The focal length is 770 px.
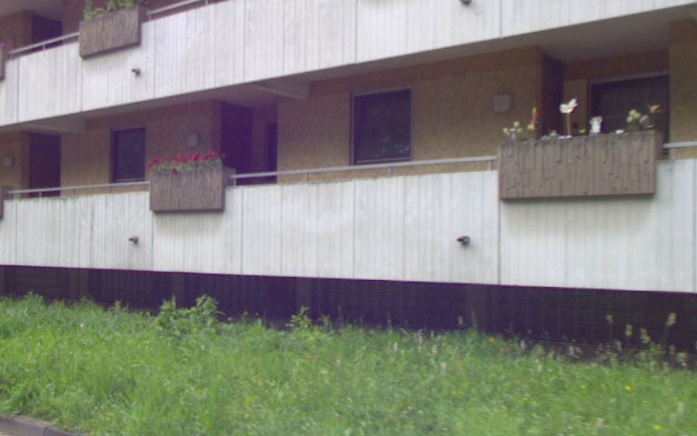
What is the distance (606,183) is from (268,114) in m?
7.52

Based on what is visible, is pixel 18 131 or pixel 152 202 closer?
pixel 152 202

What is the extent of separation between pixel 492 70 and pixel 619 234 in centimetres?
326

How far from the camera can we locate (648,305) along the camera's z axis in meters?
9.93

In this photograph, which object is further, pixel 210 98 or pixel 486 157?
pixel 210 98

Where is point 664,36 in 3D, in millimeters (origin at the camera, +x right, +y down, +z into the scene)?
(3896, -2195, 10370)

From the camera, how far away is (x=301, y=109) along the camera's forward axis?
40.6 ft

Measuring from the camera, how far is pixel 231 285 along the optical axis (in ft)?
43.7

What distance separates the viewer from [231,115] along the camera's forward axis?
14283 millimetres

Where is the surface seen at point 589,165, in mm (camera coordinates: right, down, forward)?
(2428, -513, 8348)

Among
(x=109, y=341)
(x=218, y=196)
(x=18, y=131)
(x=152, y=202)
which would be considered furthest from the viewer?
(x=18, y=131)

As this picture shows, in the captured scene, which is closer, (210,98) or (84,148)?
(210,98)

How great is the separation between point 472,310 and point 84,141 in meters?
9.04

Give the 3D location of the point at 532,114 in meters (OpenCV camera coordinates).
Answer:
(2.31, -1.28, 10.36)

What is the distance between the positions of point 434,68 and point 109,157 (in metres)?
7.23

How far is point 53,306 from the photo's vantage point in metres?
13.4

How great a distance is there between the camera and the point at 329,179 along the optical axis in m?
10.2

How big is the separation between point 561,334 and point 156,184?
20.6 feet

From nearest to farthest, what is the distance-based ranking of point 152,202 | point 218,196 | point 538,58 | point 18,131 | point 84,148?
point 538,58, point 218,196, point 152,202, point 84,148, point 18,131

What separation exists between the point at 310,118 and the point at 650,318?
559 cm

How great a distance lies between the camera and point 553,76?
1128 centimetres

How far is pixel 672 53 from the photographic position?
31.1 ft

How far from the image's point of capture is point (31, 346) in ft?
27.7
